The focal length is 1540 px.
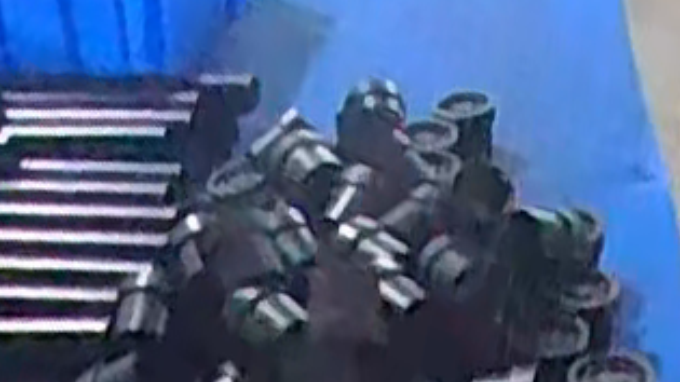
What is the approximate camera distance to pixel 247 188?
76.6cm

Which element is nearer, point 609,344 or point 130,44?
point 609,344

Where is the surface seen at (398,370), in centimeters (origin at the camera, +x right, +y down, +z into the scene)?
(2.4, 7.3, 63.7)

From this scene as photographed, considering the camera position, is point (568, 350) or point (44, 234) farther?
point (44, 234)

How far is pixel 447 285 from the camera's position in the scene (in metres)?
0.67

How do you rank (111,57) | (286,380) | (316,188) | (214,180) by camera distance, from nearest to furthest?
(286,380) < (316,188) < (214,180) < (111,57)

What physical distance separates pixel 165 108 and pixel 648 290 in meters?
0.28

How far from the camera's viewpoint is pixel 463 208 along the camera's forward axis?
679mm

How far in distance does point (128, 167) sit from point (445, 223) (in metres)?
0.20

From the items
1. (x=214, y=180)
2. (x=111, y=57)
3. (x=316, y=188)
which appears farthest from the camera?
(x=111, y=57)

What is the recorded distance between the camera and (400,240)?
0.68 meters

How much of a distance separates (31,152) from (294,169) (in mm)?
150

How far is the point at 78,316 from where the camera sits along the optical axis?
68.0cm

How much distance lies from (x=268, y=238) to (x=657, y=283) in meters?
0.18

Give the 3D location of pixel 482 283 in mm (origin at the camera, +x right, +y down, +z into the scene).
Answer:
(61, 40, 666)

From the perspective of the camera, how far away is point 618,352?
0.65 m

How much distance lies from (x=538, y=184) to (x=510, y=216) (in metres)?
0.14

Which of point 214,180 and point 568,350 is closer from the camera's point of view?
point 568,350

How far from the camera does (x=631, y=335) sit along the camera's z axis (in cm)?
66.8

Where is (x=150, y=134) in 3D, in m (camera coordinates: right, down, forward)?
(-0.102, -0.030, 0.822)

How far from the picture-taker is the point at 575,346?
0.65 meters

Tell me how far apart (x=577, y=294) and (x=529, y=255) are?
2.6 centimetres

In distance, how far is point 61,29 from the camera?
0.88m
